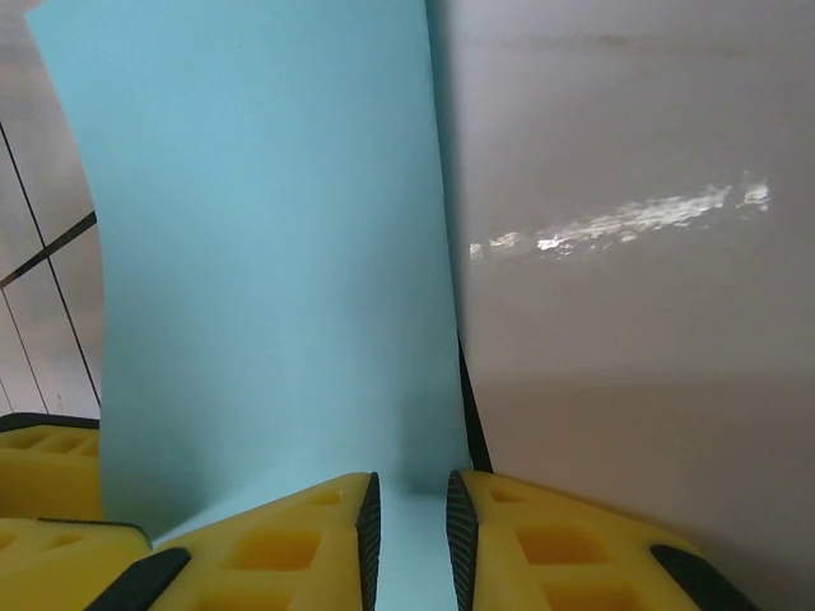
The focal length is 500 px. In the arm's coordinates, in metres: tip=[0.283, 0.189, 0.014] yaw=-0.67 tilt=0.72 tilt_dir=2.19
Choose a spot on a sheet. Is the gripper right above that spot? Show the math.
Sheet: at (268, 255)
Spot straight below the gripper: (435, 483)
Offset right in the image ≈ -0.044 m
Offset up in the image ≈ 0.041 m
Image right, in the arm's axes = (cos(yaw), sin(yaw)) = (cos(-0.67), sin(-0.67)) = (0.784, -0.621)
Image up, in the arm's axes = (-sin(yaw), cos(yaw)) = (0.621, 0.784)
Move = offset right × image right + offset up × image up = -0.044 × (0.784, -0.621) + 0.041 × (0.621, 0.784) = (-0.009, 0.059) m
Goal = tip + move = (0.283, 0.189) + (-0.009, 0.059) = (0.274, 0.248) m
Length of the move = √((-0.009)² + 0.059²) = 0.060 m
Lined up (within 0.02 m)? 0.060 ≥ 0.02, so no
